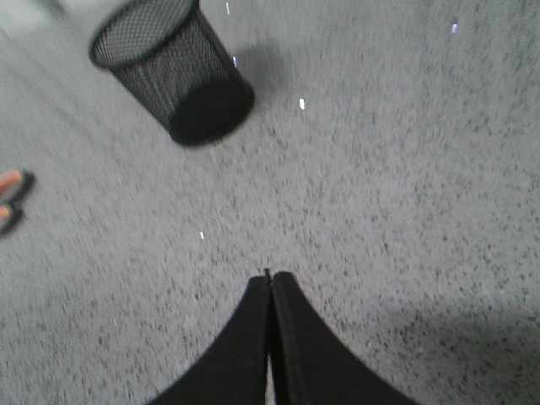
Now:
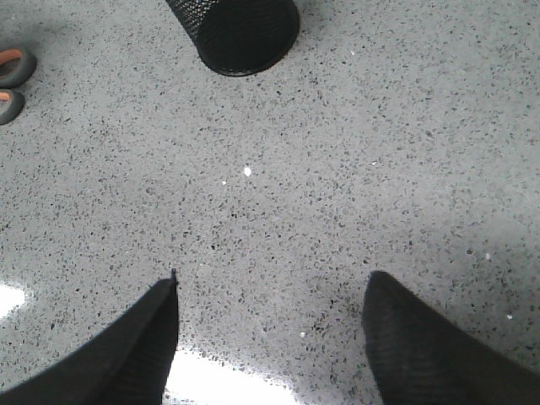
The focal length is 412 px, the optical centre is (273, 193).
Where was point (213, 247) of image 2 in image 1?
[196, 297]
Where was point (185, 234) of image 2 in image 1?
[169, 291]
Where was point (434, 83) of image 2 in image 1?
[376, 108]
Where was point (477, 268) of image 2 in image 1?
[456, 252]
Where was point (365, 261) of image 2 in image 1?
[346, 273]
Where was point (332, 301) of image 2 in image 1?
hidden
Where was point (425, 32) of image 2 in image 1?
[360, 72]
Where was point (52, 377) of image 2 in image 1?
on the gripper
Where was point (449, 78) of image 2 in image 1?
[388, 99]
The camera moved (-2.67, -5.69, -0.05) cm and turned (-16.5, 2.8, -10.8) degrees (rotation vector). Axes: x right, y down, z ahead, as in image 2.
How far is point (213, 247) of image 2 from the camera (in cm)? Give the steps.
In image 1: (196, 297)
Lens distortion: small
With the camera's turn undone = (196, 297) rotated by (16.5, -2.8, 10.8) degrees = (170, 160)
Shift in y = 160 - 247 = -87 px
Pixels from centre = 160 - 193 = -33 px
Depth = (focal length · move down - pixels from centre · move ahead) / shift = (412 · (-5.69) - (-33) · (-0.05)) / (-87) = (-2344.28 - 1.65) / (-87) = -2345.93 / (-87) = 27.0 cm
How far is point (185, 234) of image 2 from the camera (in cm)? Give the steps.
In image 1: (169, 291)
Lens distortion: small
With the camera's turn undone = (169, 291) rotated by (16.5, -2.8, 10.8) degrees = (144, 149)
Shift in y = 149 - 234 = -85 px
Pixels from centre = 149 - 193 = -44 px
Depth = (focal length · move down - pixels from centre · move ahead) / shift = (412 · (-5.69) - (-44) · (-0.05)) / (-85) = (-2344.28 - 2.2) / (-85) = -2346.48 / (-85) = 27.6 cm
